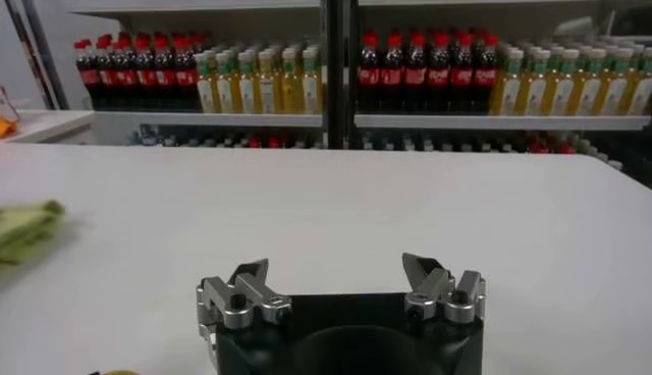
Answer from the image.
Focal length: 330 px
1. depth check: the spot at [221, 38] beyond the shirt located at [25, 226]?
yes
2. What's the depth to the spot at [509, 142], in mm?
1237 mm or so.
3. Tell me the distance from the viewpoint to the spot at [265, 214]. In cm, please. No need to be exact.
Looks like 43 cm.
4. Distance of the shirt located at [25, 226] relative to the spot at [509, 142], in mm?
1350 mm
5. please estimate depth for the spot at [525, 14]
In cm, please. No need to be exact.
The spot at [525, 14] sits about 120 cm away.
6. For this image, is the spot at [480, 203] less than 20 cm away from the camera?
no
